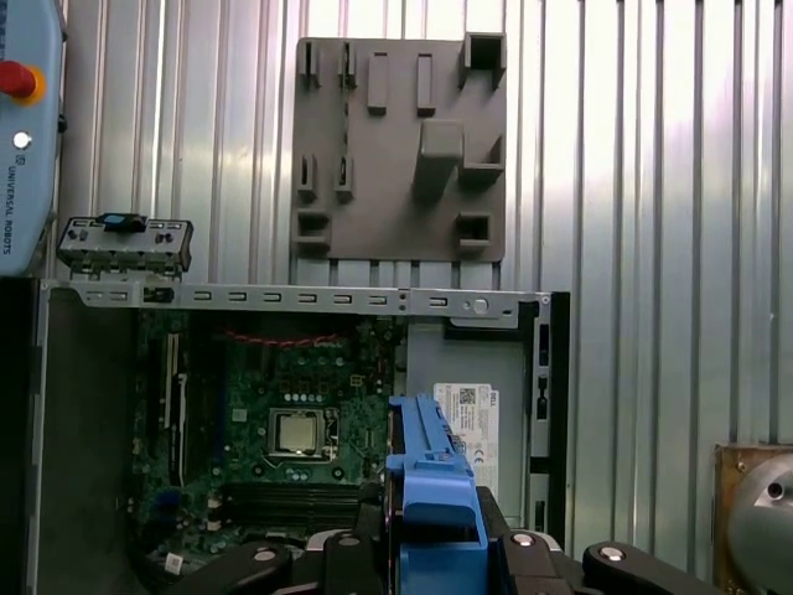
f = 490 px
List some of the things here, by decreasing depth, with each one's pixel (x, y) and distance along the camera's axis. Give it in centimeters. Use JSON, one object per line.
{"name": "green motherboard", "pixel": [250, 427], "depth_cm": 45.6}
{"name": "round metal part", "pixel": [21, 140], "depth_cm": 43.7}
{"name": "round metal part", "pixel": [760, 527], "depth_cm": 43.3}
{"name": "metal bracket", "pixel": [110, 243], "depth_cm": 34.5}
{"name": "metal bracket", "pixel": [465, 309], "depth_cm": 30.6}
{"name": "round metal part", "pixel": [522, 539], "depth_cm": 11.0}
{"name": "round metal part", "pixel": [612, 554], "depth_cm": 10.3}
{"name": "round metal part", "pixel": [264, 554], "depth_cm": 10.2}

